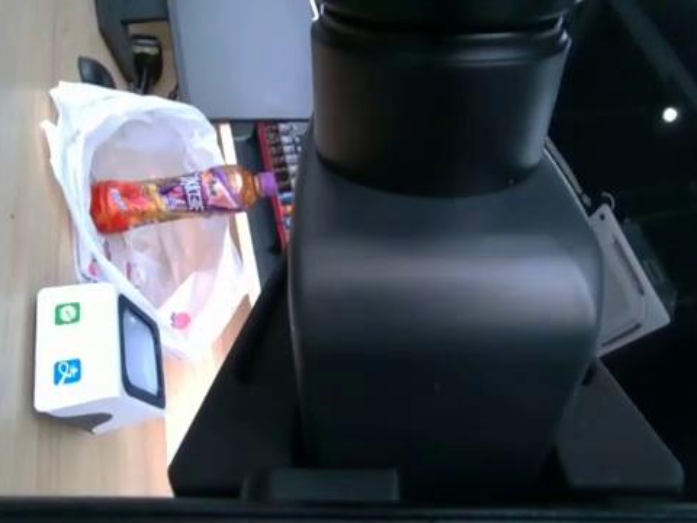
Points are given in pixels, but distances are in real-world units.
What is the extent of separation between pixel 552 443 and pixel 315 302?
1.70 inches

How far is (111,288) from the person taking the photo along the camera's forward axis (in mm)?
390

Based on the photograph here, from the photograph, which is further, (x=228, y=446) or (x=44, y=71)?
(x=44, y=71)

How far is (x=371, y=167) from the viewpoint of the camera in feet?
0.208

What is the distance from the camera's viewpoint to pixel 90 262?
48.7cm

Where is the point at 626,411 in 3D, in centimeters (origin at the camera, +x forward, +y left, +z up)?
(7.6, -4.5, -2.4)

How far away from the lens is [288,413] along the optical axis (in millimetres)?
77

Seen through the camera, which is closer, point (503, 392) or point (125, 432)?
point (503, 392)

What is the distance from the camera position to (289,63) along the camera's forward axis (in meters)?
0.990

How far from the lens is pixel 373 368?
0.196 feet

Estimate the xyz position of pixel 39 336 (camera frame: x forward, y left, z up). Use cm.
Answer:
(36.2, 23.0, -5.6)

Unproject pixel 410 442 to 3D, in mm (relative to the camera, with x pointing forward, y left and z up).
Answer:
(69, -9, -26)

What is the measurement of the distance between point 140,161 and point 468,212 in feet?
2.182

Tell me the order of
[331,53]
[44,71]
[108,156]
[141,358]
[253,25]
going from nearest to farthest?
[331,53] → [141,358] → [44,71] → [108,156] → [253,25]

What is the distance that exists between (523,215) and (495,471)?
0.129 ft

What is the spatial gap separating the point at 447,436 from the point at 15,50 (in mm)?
543

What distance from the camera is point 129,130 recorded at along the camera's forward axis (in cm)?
60.5

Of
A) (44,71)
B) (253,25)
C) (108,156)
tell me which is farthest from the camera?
(253,25)

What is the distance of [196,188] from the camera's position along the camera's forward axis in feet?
1.952

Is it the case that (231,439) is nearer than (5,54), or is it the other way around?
(231,439)

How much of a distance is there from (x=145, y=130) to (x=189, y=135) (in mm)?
59

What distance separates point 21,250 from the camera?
0.374 meters
